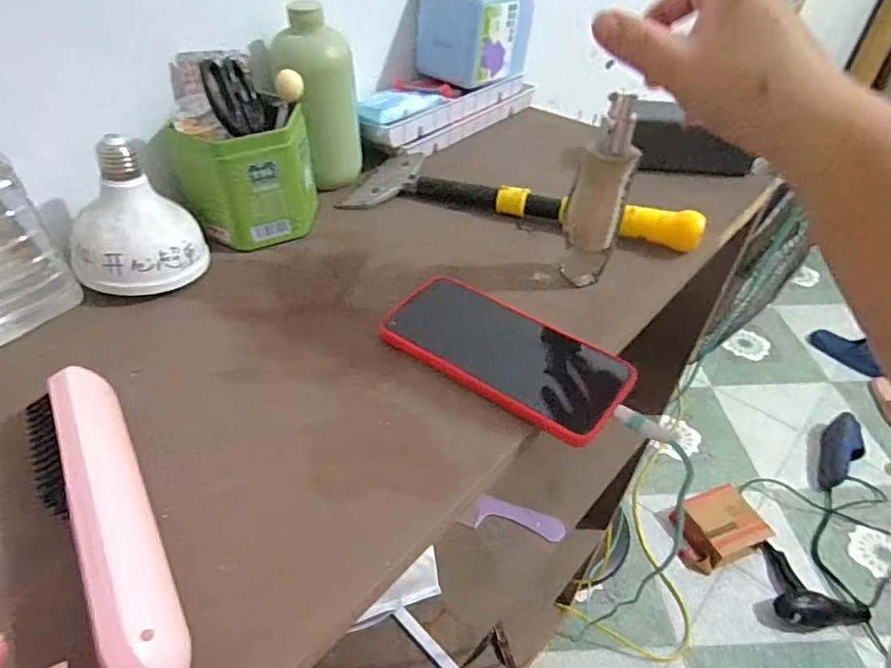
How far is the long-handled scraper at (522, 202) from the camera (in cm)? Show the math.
Edge pixels: (365, 178), (705, 225)
Physical size ≈ 31.2 cm
Size in pixels = √((705 - 365)² + (225 - 178)²) = 343 px
Focal length ≈ 540 px
Distance from the camera = focal length × physical size / size in pixels = 540 × 31.2 / 343 = 49.1 cm
